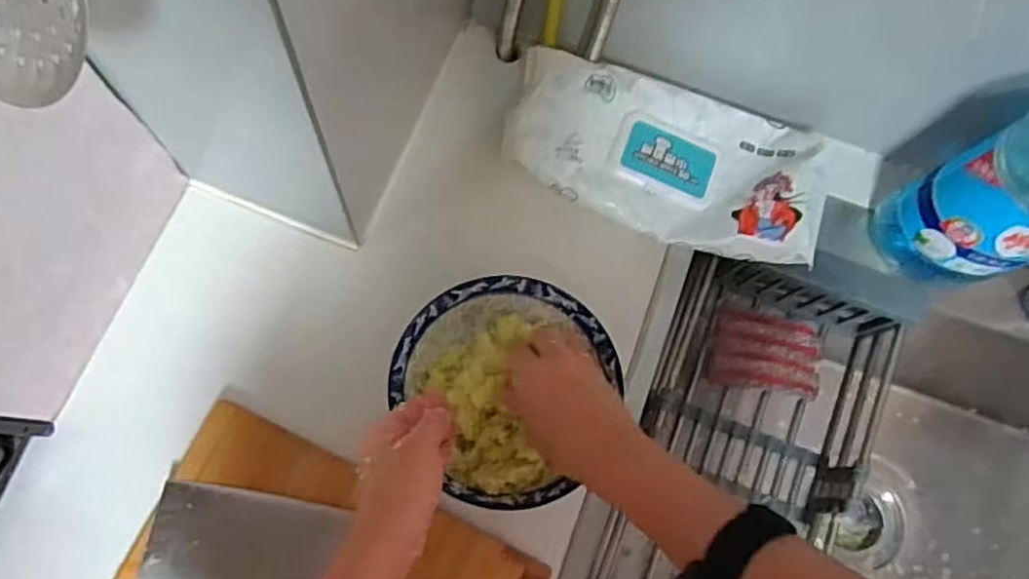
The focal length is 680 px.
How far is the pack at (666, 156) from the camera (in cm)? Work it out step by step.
Endpoints: (513, 108), (823, 214)
Actual size ≈ 28.5 cm
Size in the image = √((823 - 513)² + (214 - 108)²) = 328 px
Distance = focal length · actual size / size in the image = 680 · 28.5 / 328 = 59.1 cm
